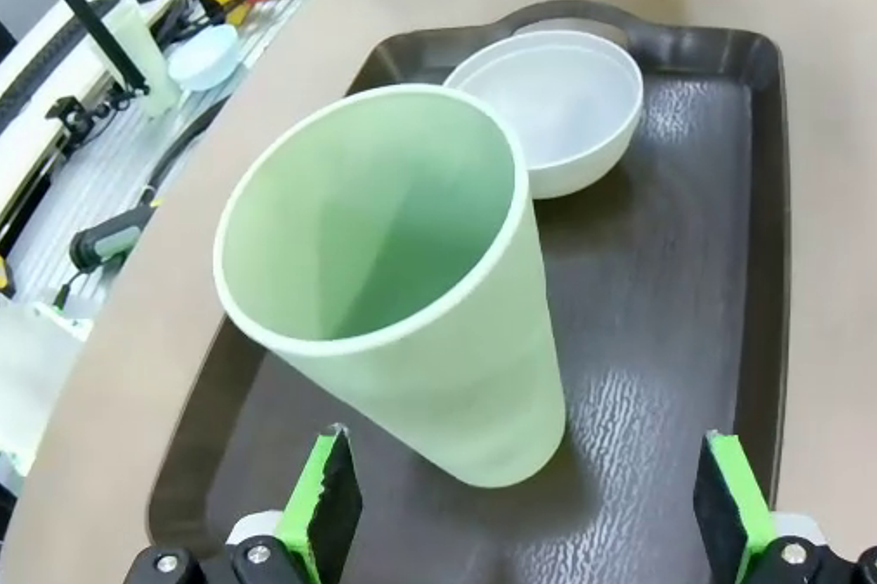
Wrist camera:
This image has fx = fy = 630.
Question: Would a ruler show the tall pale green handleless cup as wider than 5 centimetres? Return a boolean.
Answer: true

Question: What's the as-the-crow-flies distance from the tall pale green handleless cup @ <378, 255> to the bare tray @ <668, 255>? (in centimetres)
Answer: 16 centimetres

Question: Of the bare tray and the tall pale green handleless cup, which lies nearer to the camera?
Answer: the tall pale green handleless cup

